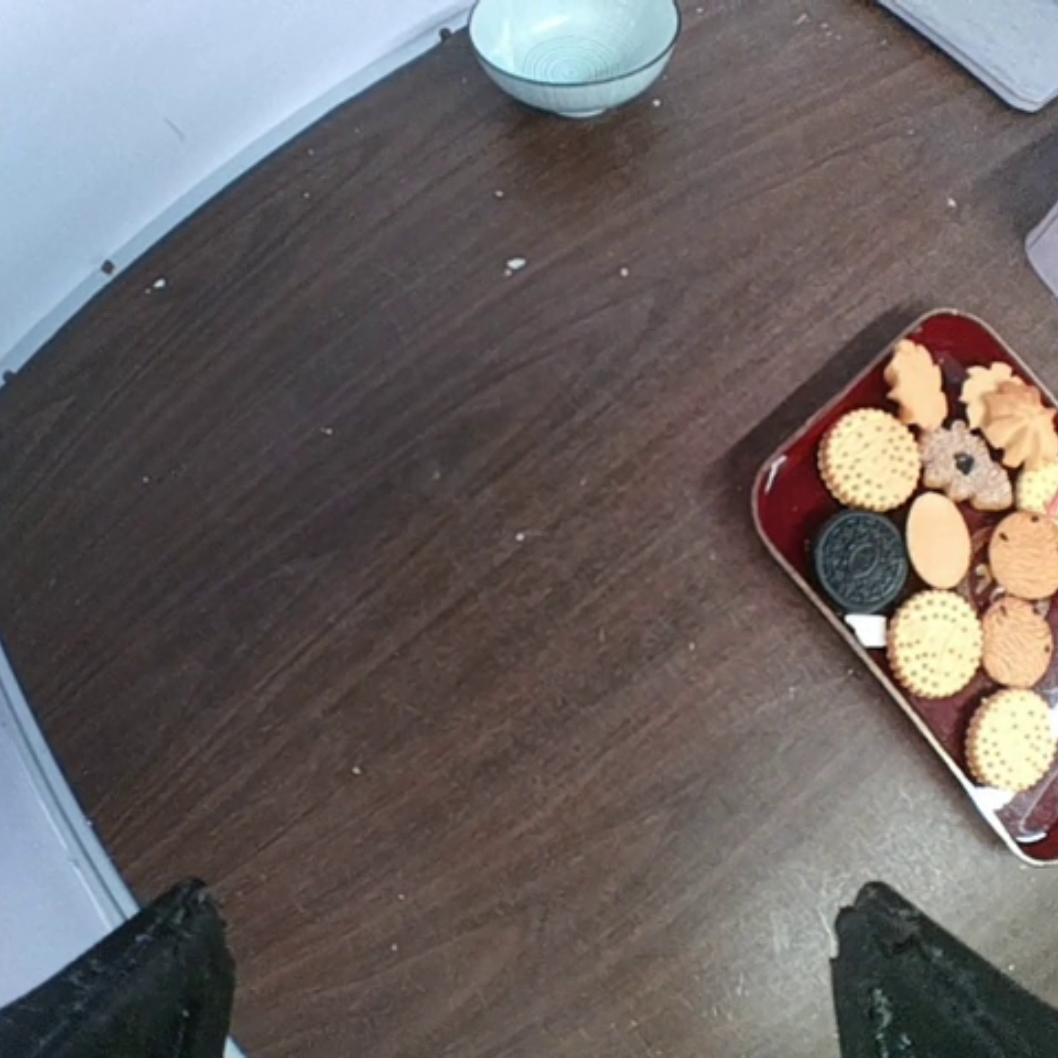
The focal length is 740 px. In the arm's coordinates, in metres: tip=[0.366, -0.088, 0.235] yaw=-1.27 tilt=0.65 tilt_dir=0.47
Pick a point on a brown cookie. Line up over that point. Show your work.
Brown cookie: at (1026, 541)
Going straight down, the gripper lands at: (597, 782)
Gap right in the image ≈ 0.204 m
Gap up in the image ≈ 0.099 m
Image right, in the arm's axes = (cos(yaw), sin(yaw)) = (cos(-1.27), sin(-1.27)) = (0.296, -0.955)
Image up, in the arm's axes = (-sin(yaw), cos(yaw)) = (0.955, 0.296)
Move = gap right × image right + gap up × image up = 0.204 × (0.296, -0.955) + 0.099 × (0.955, 0.296) = (0.155, -0.166) m
Target = tip + move = (0.366, -0.088) + (0.155, -0.166) = (0.521, -0.254) m
Distance to move = √(0.155² + (-0.166)²) = 0.227 m
Lined up before the move (within 0.02 m)? 0.227 ≥ 0.02, so no
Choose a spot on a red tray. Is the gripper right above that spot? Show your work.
Red tray: at (1050, 821)
Going straight down, the gripper lands at: (597, 782)
Gap right in the image ≈ 0.222 m
Gap up in the image ≈ -0.034 m
Image right, in the arm's axes = (cos(yaw), sin(yaw)) = (cos(-1.27), sin(-1.27)) = (0.296, -0.955)
Image up, in the arm's axes = (-sin(yaw), cos(yaw)) = (0.955, 0.296)
Move = gap right × image right + gap up × image up = 0.222 × (0.296, -0.955) + (-0.034) × (0.955, 0.296) = (0.033, -0.222) m
Target = tip + move = (0.366, -0.088) + (0.033, -0.222) = (0.399, -0.310) m
Distance to move = √(0.033² + (-0.222)²) = 0.224 m
Lined up (within 0.02 m)? 0.224 ≥ 0.02, so no
